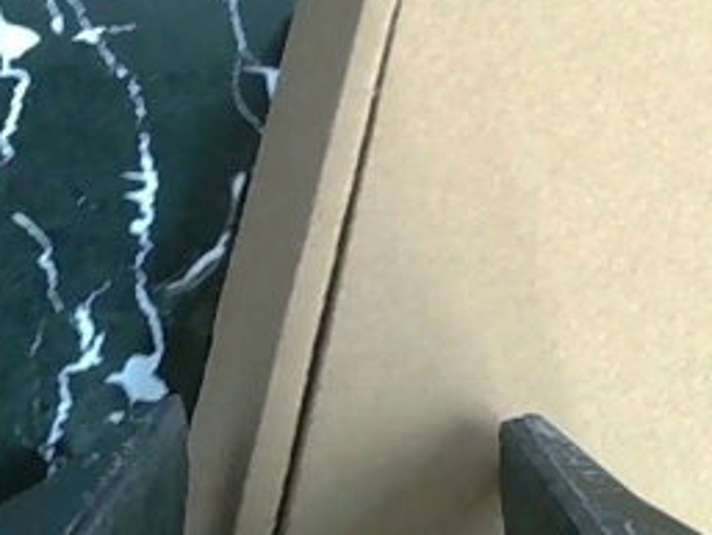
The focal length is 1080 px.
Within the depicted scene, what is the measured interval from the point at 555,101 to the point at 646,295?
3.4cm

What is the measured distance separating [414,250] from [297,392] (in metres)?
0.03

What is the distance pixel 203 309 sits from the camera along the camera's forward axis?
0.21 m

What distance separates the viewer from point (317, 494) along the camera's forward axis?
14.0cm

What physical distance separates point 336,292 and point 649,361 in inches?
2.02

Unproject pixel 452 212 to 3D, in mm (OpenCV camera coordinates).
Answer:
(14, -8, 161)

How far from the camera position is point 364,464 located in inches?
5.67

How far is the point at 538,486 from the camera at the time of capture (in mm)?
121

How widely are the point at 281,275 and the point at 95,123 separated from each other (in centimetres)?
7.2

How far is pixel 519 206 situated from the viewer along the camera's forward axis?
0.17 metres

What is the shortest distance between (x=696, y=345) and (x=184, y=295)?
95 mm

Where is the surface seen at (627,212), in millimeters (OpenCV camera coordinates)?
(43, -9, 172)

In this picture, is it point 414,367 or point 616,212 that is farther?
point 616,212

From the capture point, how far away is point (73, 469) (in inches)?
4.71

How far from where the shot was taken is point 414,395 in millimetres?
150

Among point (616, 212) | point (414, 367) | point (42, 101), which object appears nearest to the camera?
point (414, 367)

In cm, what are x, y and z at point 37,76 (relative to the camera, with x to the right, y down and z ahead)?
(-6.1, -3.7, 20.8)

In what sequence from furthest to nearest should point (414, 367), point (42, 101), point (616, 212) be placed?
point (42, 101)
point (616, 212)
point (414, 367)

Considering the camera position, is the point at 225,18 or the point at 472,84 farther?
the point at 225,18

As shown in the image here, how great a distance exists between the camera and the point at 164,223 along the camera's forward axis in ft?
0.69

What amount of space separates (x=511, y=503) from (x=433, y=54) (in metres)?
0.07

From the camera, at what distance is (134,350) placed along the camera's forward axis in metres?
0.20

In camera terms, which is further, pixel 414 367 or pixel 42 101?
pixel 42 101
